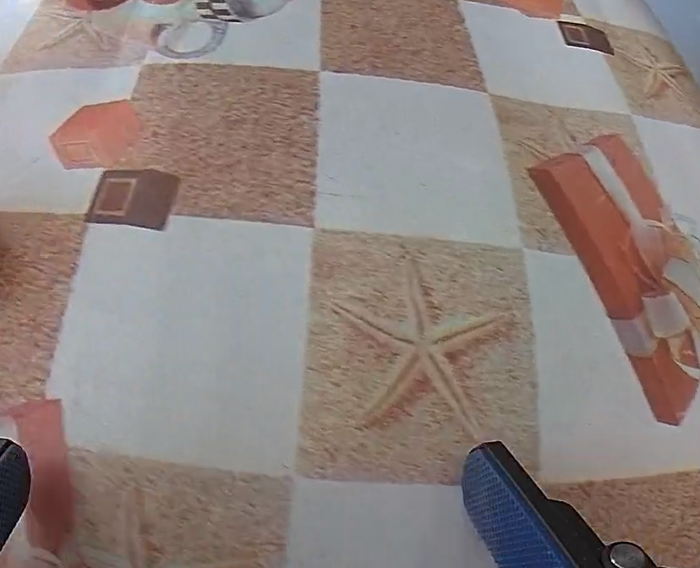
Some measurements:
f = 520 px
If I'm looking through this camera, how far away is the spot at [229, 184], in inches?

5.7in.

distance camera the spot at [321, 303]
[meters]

0.132m.

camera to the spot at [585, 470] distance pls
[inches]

4.7in.

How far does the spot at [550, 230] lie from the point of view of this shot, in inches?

6.0in.

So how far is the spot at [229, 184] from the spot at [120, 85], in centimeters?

6.2cm.

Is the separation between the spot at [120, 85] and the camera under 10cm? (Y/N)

N.

